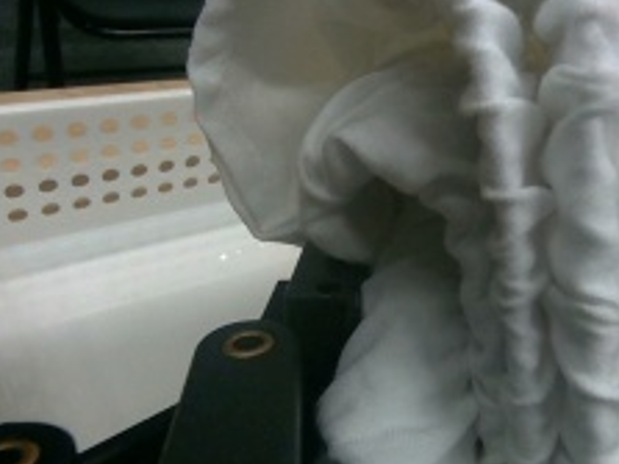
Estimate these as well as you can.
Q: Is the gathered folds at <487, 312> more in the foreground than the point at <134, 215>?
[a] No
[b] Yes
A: [b] Yes
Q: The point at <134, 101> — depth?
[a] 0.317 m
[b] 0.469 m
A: [a] 0.317 m
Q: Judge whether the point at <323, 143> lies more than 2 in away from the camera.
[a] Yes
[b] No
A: [a] Yes
